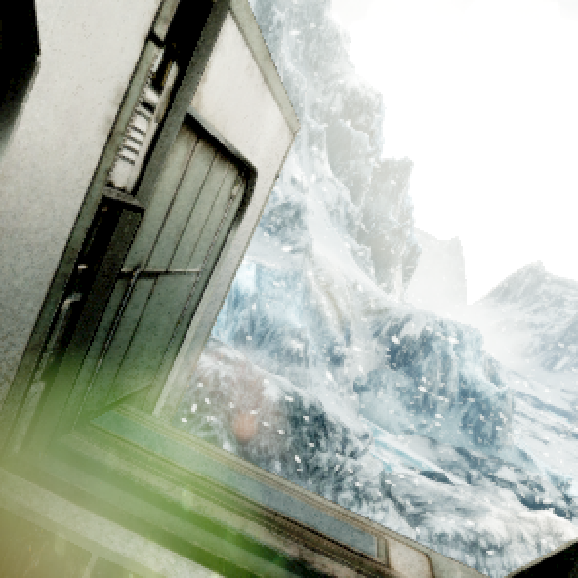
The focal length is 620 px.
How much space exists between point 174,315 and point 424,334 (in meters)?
28.3

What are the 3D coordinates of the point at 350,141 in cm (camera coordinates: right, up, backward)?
(436, 1034, -4526)

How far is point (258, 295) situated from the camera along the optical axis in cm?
2290

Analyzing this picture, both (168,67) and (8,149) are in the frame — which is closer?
(8,149)

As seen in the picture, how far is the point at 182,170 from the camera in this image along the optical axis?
73.0 inches

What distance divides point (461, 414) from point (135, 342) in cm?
2850

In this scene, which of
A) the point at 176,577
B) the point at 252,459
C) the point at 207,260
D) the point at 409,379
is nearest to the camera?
the point at 176,577

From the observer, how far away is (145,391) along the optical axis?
253 cm

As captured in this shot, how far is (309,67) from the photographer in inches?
1906

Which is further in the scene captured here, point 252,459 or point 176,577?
point 252,459

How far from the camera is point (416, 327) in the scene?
2925 cm

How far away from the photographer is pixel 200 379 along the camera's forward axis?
42.1ft

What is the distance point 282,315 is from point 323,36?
1299 inches

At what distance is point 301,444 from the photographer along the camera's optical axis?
43.9ft

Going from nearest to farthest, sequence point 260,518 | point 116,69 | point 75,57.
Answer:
point 75,57 < point 116,69 < point 260,518

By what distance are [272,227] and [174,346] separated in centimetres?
2614

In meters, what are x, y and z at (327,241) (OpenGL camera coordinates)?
(2.17, 2.65, -36.10)

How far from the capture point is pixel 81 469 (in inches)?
65.9

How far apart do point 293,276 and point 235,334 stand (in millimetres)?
3616

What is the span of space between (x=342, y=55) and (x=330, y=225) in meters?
18.4

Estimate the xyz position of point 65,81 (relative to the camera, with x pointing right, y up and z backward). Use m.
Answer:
(-0.37, 0.34, -1.06)

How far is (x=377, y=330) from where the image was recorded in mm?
29039

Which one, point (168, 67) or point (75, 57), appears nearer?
point (75, 57)
